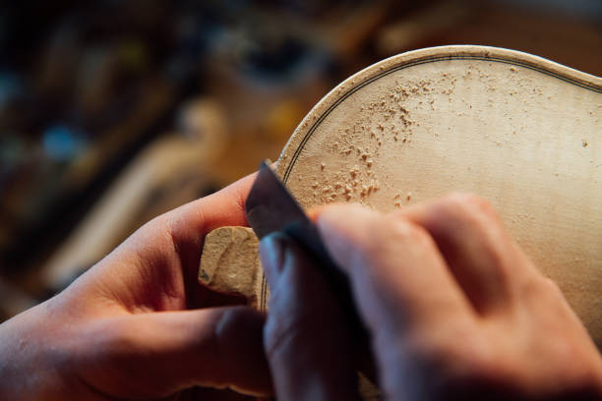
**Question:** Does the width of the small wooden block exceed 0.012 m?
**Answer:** Yep.

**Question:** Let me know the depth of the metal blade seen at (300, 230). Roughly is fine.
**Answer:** 0.18 m.

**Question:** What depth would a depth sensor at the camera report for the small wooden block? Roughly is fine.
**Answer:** 0.21 m.

